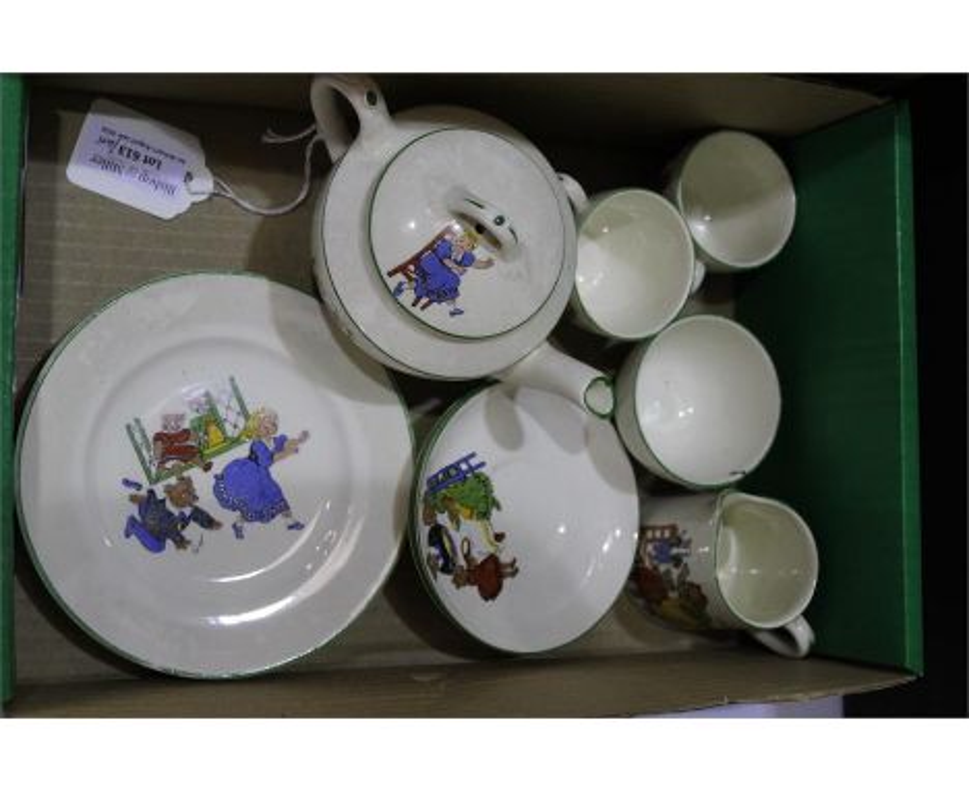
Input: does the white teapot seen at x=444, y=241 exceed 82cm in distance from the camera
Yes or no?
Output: No.
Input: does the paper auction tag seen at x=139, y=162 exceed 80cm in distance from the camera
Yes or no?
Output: No.
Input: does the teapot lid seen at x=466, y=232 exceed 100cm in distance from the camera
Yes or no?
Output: No.
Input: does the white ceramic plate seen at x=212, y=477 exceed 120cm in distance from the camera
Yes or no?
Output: No.
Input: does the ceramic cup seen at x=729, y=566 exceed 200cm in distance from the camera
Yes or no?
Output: No.
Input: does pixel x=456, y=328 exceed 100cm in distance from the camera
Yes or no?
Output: No.
